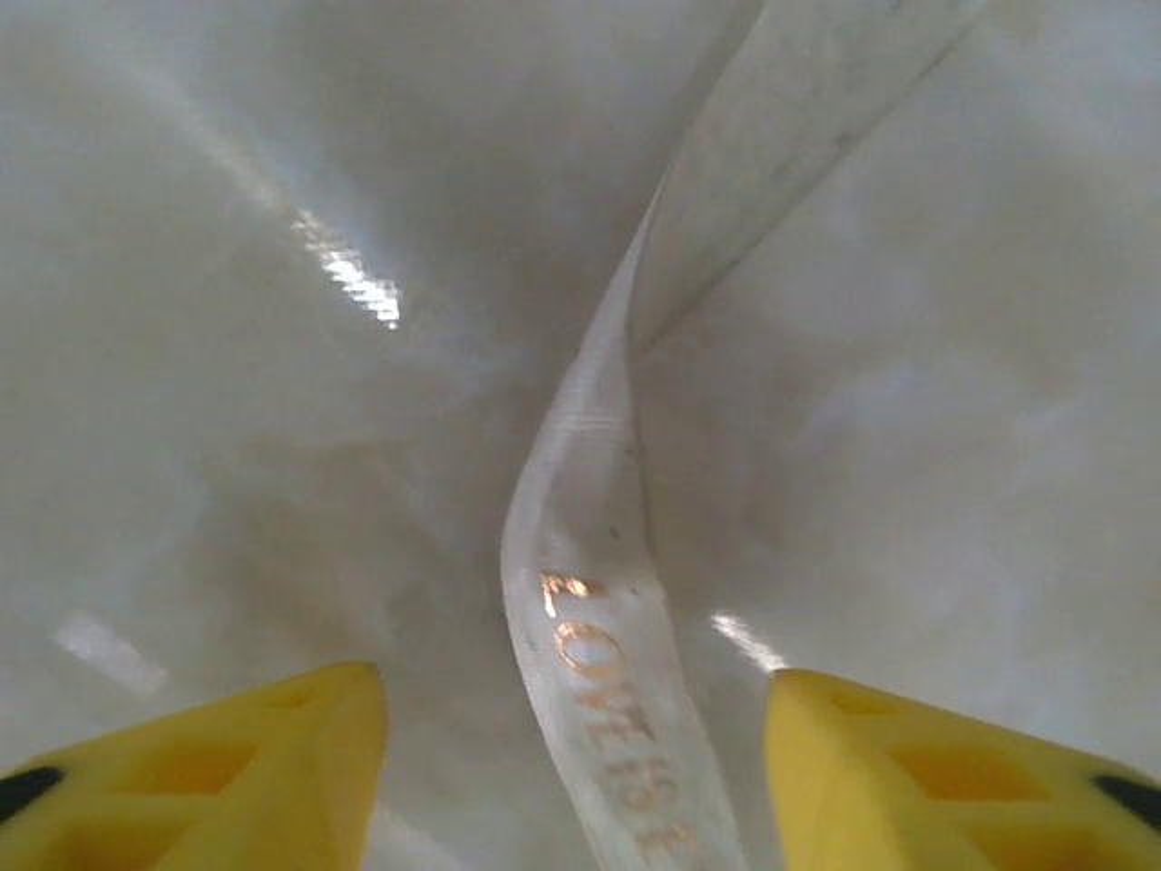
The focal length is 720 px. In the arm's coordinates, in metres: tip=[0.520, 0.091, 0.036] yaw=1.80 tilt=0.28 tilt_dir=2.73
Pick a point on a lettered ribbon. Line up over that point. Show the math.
Lettered ribbon: at (590, 599)
Going straight down, the gripper lands at: (559, 649)
Gap right in the image ≈ 0.005 m
Gap up in the image ≈ 0.008 m
Image right, in the arm's axes = (cos(yaw), sin(yaw)) = (cos(1.80), sin(1.80)) = (-0.227, 0.974)
Image up, in the arm's axes = (-sin(yaw), cos(yaw)) = (-0.974, -0.227)
Move = gap right · image right + gap up · image up = 0.005 · (-0.227, 0.974) + 0.008 · (-0.974, -0.227) = (-0.009, 0.003) m
New position = tip + move = (0.520, 0.091) + (-0.009, 0.003) = (0.511, 0.094) m
Length of the move = √((-0.009)² + 0.003²) = 0.009 m
Already lined up (within 0.02 m)? 0.009 < 0.02, so yes
